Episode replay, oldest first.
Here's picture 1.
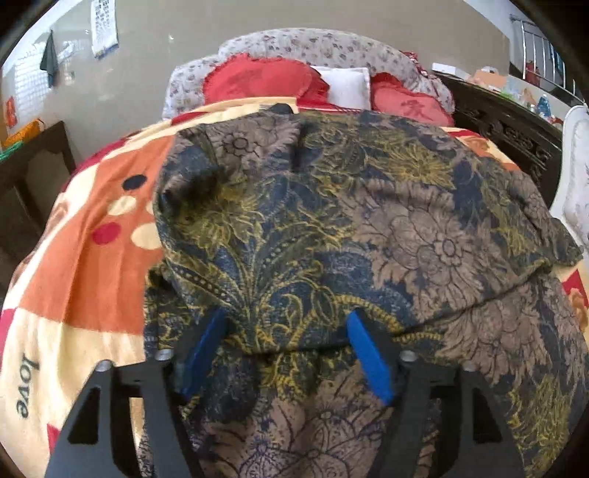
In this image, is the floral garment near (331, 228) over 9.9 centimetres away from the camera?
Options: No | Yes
Yes
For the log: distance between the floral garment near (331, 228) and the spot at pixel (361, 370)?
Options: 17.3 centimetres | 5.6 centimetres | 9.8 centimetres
9.8 centimetres
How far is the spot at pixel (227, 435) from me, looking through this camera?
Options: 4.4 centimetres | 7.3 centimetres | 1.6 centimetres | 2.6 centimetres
7.3 centimetres
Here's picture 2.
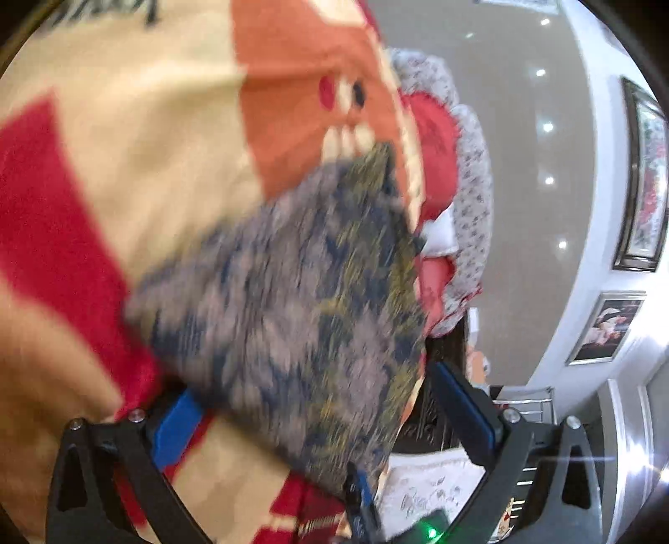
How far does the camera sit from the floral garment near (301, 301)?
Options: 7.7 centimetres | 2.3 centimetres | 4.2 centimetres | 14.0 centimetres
14.0 centimetres
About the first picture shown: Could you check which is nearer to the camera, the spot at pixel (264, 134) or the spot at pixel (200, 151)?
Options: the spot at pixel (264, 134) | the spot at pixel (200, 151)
the spot at pixel (200, 151)
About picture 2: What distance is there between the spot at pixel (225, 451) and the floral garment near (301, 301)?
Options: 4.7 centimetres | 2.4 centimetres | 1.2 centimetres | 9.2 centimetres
9.2 centimetres
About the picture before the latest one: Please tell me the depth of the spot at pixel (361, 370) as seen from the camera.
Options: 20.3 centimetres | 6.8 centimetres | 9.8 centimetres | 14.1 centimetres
9.8 centimetres
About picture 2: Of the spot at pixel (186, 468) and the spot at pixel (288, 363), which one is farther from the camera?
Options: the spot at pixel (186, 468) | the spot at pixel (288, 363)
the spot at pixel (288, 363)
